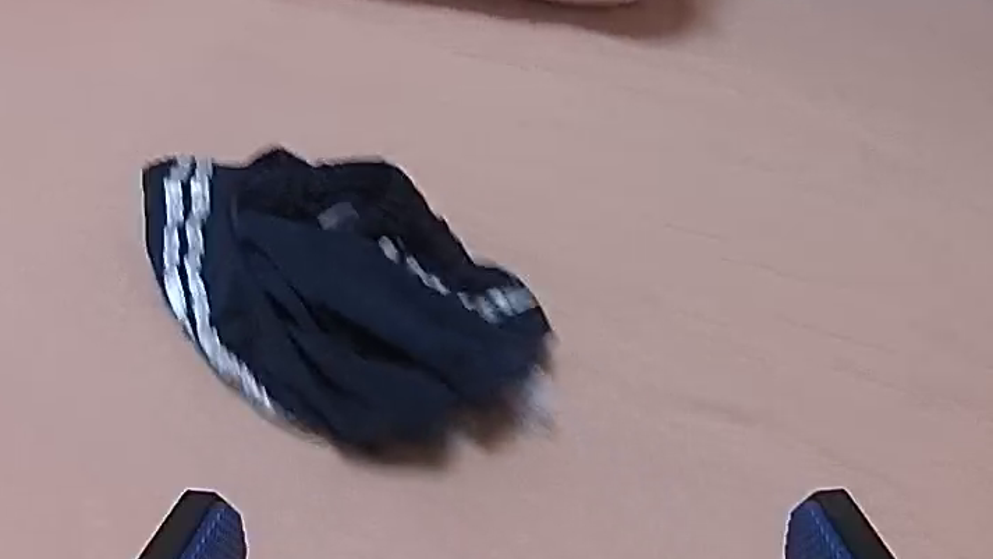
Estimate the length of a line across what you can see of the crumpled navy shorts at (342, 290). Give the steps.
Real size ~ 14.1 cm
Edges: (244, 399), (425, 200)
Apparent size = sqrt((425 - 244)**2 + (399 - 200)**2) = 269 px
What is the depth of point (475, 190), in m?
0.554
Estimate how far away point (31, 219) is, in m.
0.488
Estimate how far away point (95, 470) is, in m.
0.373
